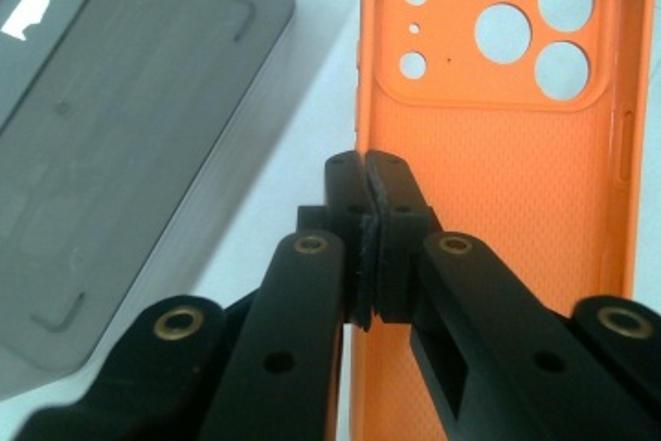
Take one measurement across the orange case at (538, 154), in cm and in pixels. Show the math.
Actual size ≈ 6.9 cm
Endpoints: (359, 149), (640, 158)
Size in pixels = √((640 - 359)² + (158 - 149)²) = 281 px
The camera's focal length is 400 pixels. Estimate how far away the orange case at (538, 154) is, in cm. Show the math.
Distance = focal length × actual size / size in pixels = 400 × 6.9 / 281 = 9.8 cm
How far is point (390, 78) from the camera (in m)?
0.102
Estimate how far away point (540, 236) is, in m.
0.106
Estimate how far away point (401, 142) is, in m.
0.103
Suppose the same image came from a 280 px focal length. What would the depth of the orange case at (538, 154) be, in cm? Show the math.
Distance = focal length × actual size / size in pixels = 280 × 6.9 / 281 = 6.9 cm
